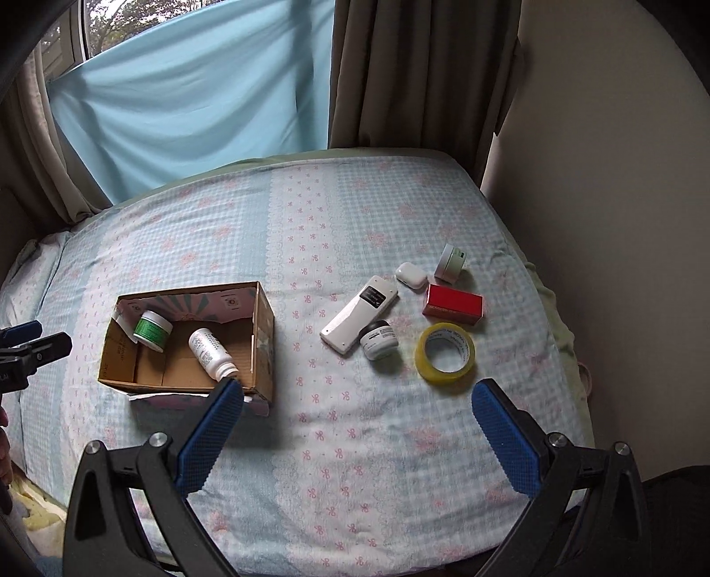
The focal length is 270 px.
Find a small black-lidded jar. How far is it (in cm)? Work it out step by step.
Pixel: (377, 340)
Edges: (361, 346), (394, 332)
Size in the image = √((394 - 361)² + (346 - 332)²) = 36 px
Physical size ≈ 5.4 cm
Distance = focal length × physical size / size in the image = 270 × 5.4 / 36 = 40.5 cm
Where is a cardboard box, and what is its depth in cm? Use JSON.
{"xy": [261, 337], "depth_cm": 36.5}
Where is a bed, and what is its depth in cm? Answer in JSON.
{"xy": [355, 466], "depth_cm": 34.0}
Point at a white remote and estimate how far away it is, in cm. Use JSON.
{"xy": [359, 314], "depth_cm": 45.8}
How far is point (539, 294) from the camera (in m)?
0.500
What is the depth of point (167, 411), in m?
0.358
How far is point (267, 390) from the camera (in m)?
0.361
